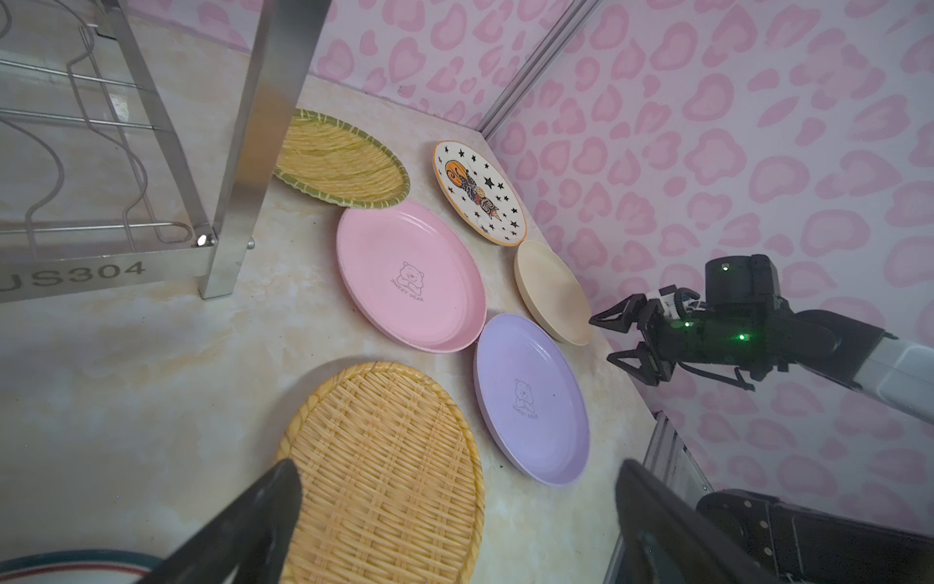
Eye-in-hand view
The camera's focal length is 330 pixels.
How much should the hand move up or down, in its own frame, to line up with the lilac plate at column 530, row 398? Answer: down: 224 mm
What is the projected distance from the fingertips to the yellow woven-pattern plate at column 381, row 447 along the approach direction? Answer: about 121 mm
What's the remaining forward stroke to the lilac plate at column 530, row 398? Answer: about 262 mm
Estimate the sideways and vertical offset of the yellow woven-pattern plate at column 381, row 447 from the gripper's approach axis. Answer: left: 61 mm, down: 137 mm
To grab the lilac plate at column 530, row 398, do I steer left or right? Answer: right
